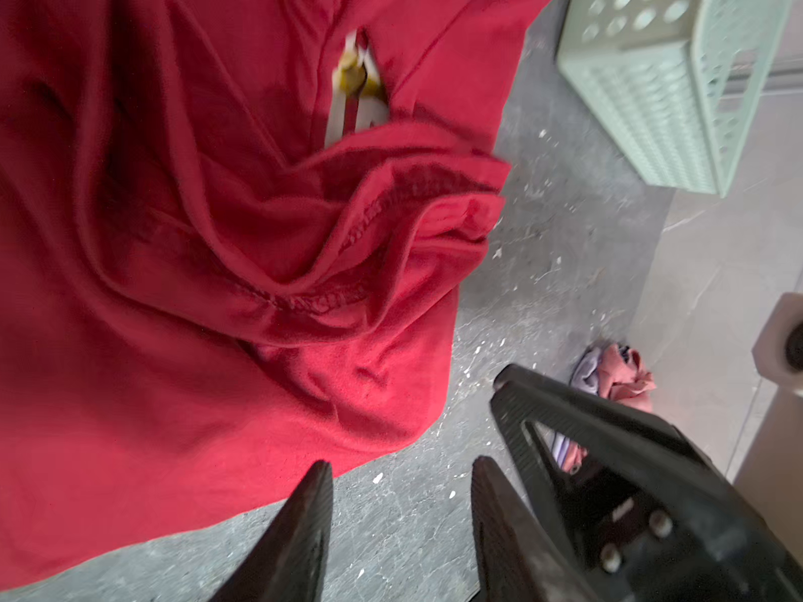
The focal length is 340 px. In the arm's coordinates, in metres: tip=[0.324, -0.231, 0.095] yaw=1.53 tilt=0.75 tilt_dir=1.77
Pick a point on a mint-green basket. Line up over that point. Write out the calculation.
Mint-green basket: pixel (651, 57)
Spot straight below the gripper: (314, 404)
Offset right in the picture ≈ 0.213 m
Offset up in the picture ≈ 0.139 m
Picture right, in the arm's axes = (cos(yaw), sin(yaw)) = (cos(1.53), sin(1.53)) = (0.041, 0.999)
Picture up, in the arm's axes = (-sin(yaw), cos(yaw)) = (-0.999, 0.041)
Move = offset right * picture right + offset up * picture up = 0.213 * (0.041, 0.999) + 0.139 * (-0.999, 0.041) = (-0.130, 0.218) m
New position = tip + move = (0.324, -0.231) + (-0.130, 0.218) = (0.194, -0.013) m
Distance to move = sqrt((-0.130)^2 + 0.218^2) = 0.254 m
Lined up before moving (within 0.02 m)? 0.254 >= 0.02, so no
